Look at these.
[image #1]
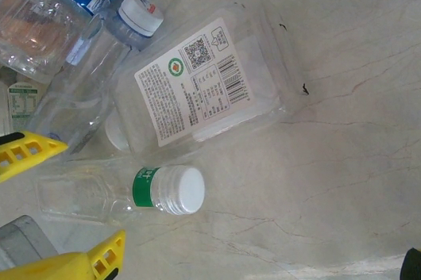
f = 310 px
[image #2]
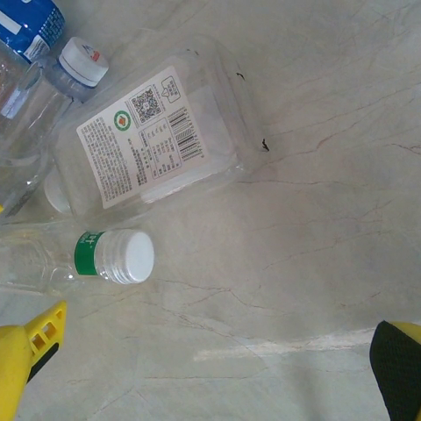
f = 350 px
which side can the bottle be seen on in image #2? left
